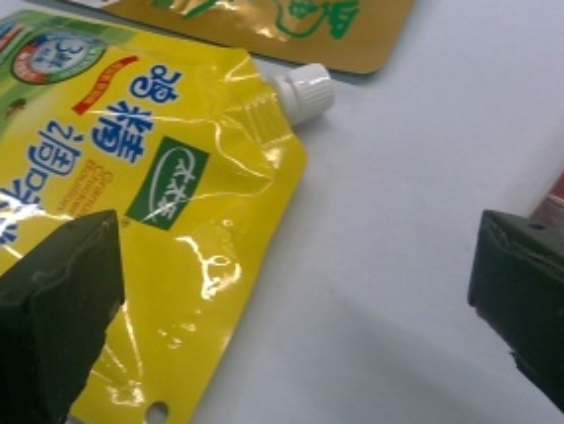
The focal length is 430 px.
### Say the depth of pixel [325, 212]. (Unit: inches)
About 6.3 inches from the camera.

### Depth of pixel [82, 78] from the viewer in inches?
Looks like 6.8 inches.

### How far into the scene is pixel [491, 415], counting from the camera in inches?
Approximately 5.0 inches.

